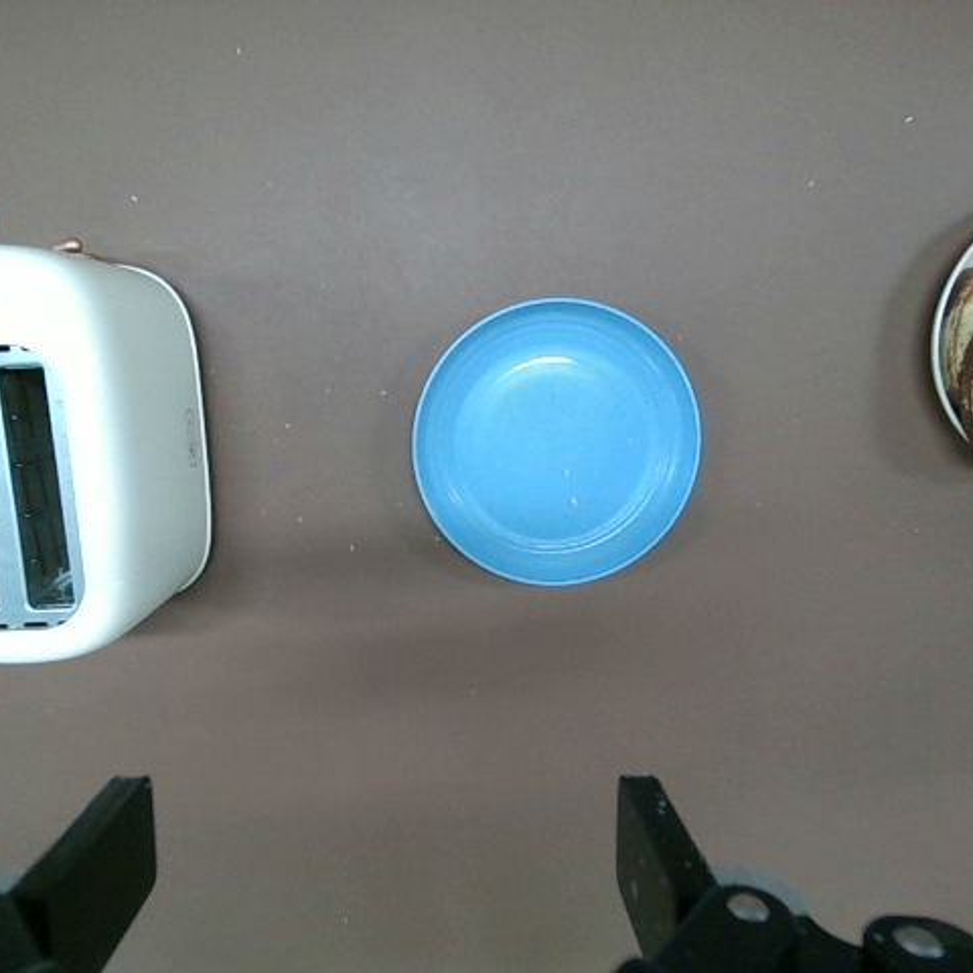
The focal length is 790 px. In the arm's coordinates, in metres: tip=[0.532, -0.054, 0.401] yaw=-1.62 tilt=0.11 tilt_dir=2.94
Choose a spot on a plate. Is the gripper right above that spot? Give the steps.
Plate: at (556, 420)
Spot straight below the gripper: (433, 472)
Offset right in the picture ≈ 0.086 m
Offset up in the picture ≈ 0.034 m
Picture right, in the arm's axes = (cos(yaw), sin(yaw)) = (cos(-1.62), sin(-1.62)) = (-0.049, -0.999)
Picture up, in the arm's axes = (-sin(yaw), cos(yaw)) = (0.999, -0.049)
Move = offset right · picture right + offset up · picture up = 0.086 · (-0.049, -0.999) + 0.034 · (0.999, -0.049) = (0.030, -0.088) m
New position = tip + move = (0.532, -0.054) + (0.030, -0.088) = (0.562, -0.142) m
Length of the move = √(0.030² + (-0.088)²) = 0.093 m
Lined up (within 0.02 m)? 0.093 ≥ 0.02, so no
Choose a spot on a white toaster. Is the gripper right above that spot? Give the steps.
White toaster: at (33, 376)
Spot straight below the gripper: (433, 472)
Offset right in the picture ≈ -0.210 m
Offset up in the picture ≈ 0.077 m
Picture right, in the arm's axes = (cos(yaw), sin(yaw)) = (cos(-1.62), sin(-1.62)) = (-0.049, -0.999)
Picture up, in the arm's axes = (-sin(yaw), cos(yaw)) = (0.999, -0.049)
Move = offset right · picture right + offset up · picture up = -0.210 · (-0.049, -0.999) + 0.077 · (0.999, -0.049) = (0.087, 0.206) m
New position = tip + move = (0.532, -0.054) + (0.087, 0.206) = (0.619, 0.152) m
Length of the move = √(0.087² + 0.206²) = 0.224 m
Lined up (within 0.02 m)? 0.224 ≥ 0.02, so no
